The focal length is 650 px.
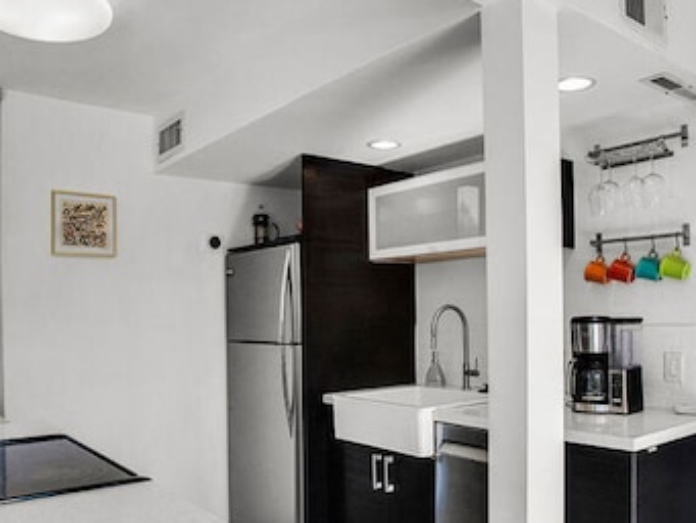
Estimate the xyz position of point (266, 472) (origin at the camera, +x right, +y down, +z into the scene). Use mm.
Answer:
(-436, 1132, 3369)

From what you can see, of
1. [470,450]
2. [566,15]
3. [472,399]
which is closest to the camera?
[566,15]

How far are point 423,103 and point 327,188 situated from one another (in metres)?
0.88

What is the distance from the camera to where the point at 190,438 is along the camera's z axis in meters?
3.63

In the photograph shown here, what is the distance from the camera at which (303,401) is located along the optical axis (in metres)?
3.14

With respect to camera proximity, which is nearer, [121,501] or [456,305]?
[121,501]

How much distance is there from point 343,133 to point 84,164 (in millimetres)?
1437

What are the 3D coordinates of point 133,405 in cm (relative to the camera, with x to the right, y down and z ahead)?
(-116, 79, 347)

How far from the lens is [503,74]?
1741 mm

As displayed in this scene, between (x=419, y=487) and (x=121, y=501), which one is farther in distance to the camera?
(x=419, y=487)

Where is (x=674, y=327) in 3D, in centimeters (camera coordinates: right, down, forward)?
(131, 27, 257)

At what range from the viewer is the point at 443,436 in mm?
2470

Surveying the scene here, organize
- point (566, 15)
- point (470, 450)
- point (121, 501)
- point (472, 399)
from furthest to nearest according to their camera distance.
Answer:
point (472, 399) → point (470, 450) → point (566, 15) → point (121, 501)

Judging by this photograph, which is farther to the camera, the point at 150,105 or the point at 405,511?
the point at 150,105

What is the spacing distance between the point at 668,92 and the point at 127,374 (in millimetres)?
2861

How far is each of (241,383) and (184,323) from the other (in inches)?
18.5

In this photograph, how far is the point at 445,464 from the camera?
8.02 feet

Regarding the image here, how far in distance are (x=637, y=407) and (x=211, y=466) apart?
92.9 inches

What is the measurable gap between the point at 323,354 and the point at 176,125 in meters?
1.40

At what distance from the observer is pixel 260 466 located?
135 inches

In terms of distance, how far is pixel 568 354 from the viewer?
2874mm

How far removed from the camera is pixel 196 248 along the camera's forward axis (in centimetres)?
376

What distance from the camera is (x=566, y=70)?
220cm
